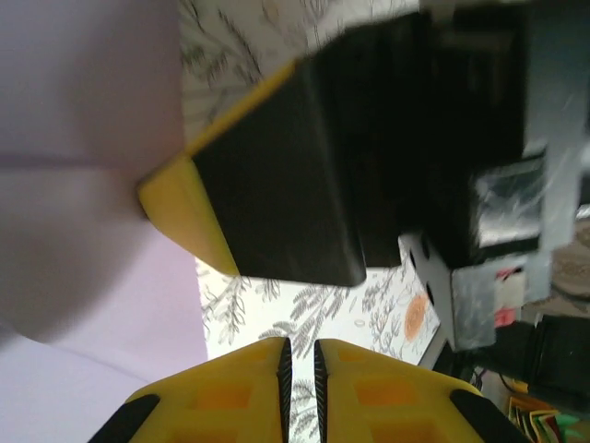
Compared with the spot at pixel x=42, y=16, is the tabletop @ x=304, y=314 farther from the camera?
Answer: Yes
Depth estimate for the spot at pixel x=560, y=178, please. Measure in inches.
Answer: Around 2.4 inches
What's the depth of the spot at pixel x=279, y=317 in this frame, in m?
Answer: Around 0.174 meters
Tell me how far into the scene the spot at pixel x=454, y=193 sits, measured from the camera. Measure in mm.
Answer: Around 69 millimeters
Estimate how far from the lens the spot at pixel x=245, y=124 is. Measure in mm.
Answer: Around 78 millimeters
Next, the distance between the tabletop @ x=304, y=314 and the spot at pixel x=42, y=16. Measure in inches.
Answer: Around 6.2 inches
